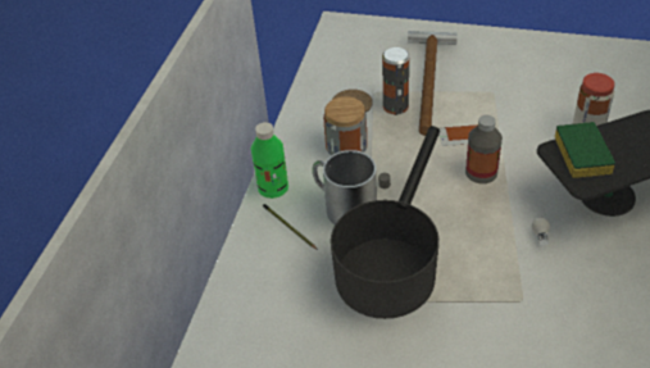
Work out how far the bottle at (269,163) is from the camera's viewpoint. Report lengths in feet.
4.5 feet
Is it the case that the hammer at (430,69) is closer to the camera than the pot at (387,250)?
no
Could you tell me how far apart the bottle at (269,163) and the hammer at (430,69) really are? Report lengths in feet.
1.5 feet
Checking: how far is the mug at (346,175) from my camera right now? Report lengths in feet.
4.5 feet
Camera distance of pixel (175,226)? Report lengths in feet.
5.3 feet
